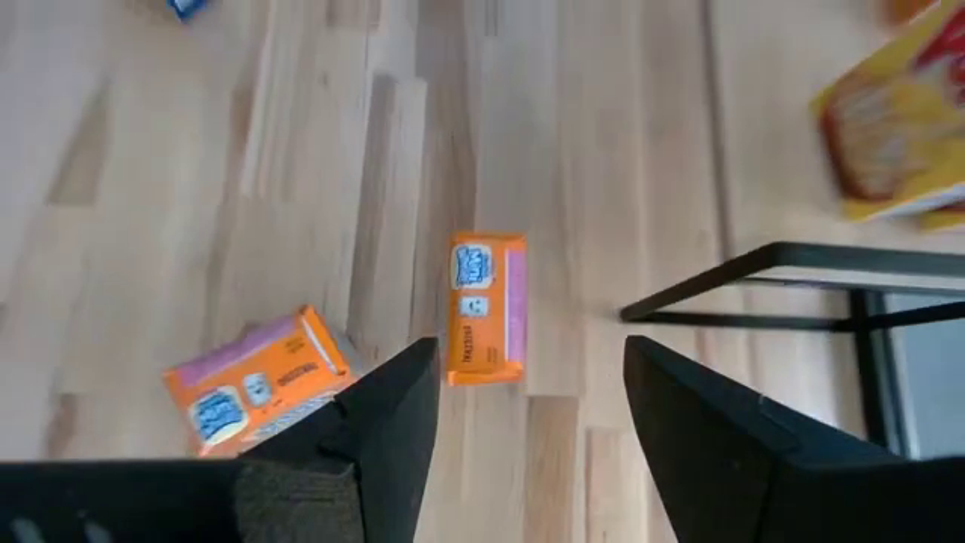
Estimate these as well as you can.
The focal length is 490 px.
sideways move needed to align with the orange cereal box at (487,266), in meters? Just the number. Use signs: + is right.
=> -0.013
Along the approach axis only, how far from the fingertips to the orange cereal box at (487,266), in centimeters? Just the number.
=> 13.2
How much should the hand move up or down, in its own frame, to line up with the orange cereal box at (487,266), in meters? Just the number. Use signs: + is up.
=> -0.027
